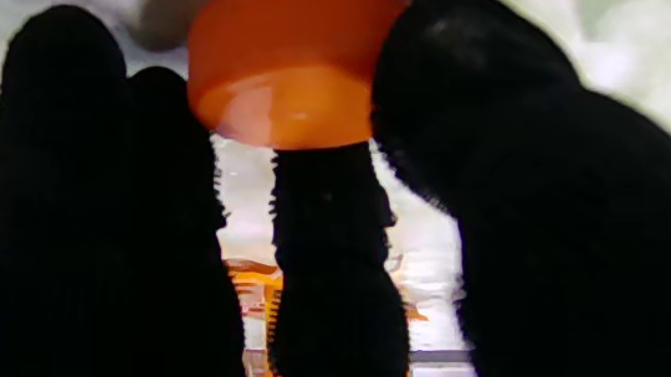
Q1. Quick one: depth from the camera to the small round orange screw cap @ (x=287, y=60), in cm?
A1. Depth: 9.3 cm.

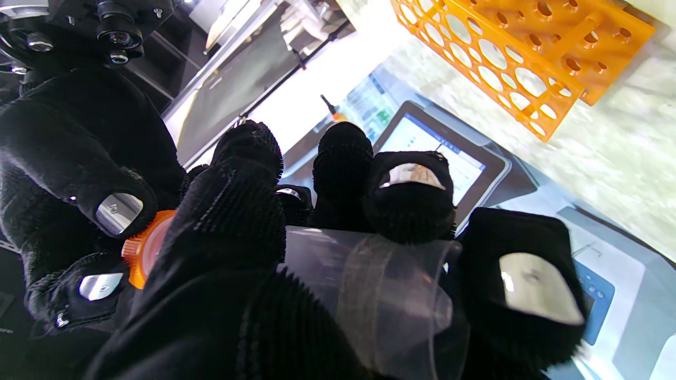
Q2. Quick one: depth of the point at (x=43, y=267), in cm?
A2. Depth: 12.0 cm.

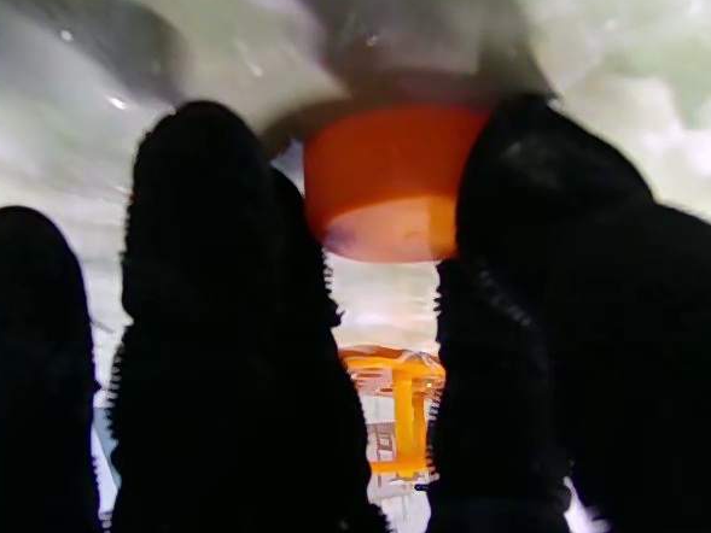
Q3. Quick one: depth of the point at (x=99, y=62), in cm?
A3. Depth: 7.9 cm.

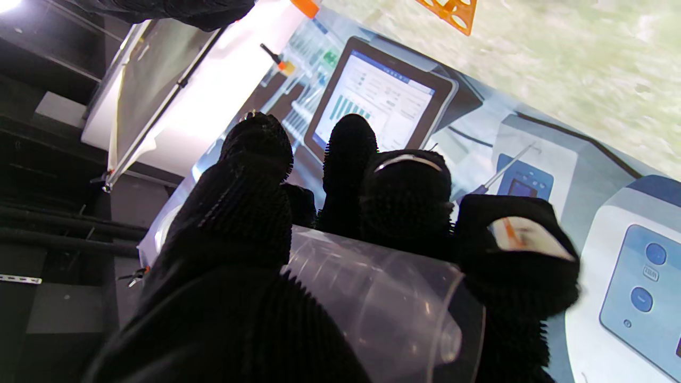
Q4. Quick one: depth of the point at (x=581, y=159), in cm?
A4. Depth: 51.8 cm.

